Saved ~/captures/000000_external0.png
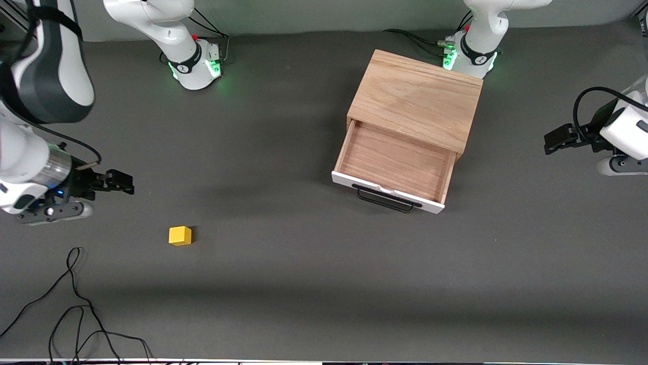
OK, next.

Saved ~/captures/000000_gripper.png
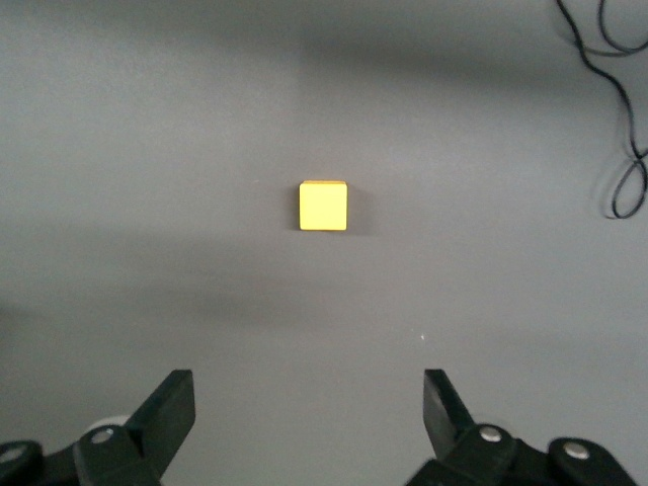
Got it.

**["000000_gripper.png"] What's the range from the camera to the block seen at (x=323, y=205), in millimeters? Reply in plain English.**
Looking through the camera, the block seen at (x=323, y=205) is about 425 mm away.

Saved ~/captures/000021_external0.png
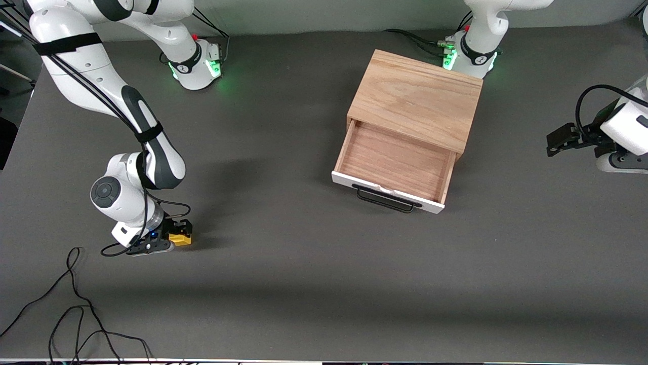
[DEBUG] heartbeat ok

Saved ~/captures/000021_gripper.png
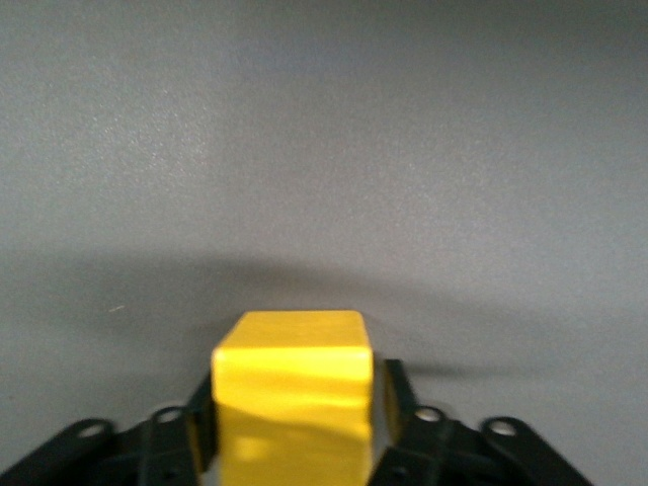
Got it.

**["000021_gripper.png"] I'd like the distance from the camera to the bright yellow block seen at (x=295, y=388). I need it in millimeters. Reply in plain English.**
Looking through the camera, the bright yellow block seen at (x=295, y=388) is about 122 mm away.

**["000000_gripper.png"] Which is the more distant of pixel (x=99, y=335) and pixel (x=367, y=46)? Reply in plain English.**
Of the pair pixel (x=99, y=335) and pixel (x=367, y=46), the one farther out is pixel (x=99, y=335).

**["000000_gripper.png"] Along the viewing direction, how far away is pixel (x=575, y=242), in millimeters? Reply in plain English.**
In camera coordinates, pixel (x=575, y=242) has a depth of 479 mm.

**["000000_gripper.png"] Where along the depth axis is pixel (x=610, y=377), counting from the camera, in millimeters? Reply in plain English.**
Pixel (x=610, y=377) sits 517 mm from the camera.

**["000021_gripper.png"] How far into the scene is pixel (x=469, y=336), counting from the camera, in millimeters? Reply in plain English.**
The distance between the lens and pixel (x=469, y=336) is 172 mm.

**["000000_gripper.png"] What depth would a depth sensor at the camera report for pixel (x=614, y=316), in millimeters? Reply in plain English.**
The range from the camera to pixel (x=614, y=316) is 499 mm.

